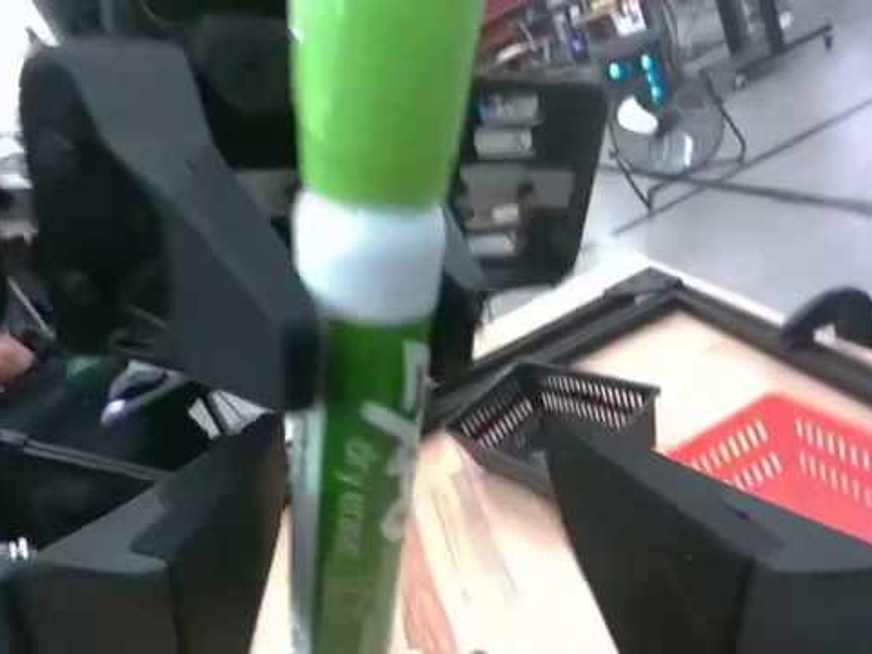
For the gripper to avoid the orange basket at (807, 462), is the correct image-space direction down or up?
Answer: Up.
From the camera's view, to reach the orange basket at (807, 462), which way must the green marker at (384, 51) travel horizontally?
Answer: Right.
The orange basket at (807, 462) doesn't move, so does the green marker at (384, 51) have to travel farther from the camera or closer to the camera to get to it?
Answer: Farther.
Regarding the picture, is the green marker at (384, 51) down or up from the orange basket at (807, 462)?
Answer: Up.
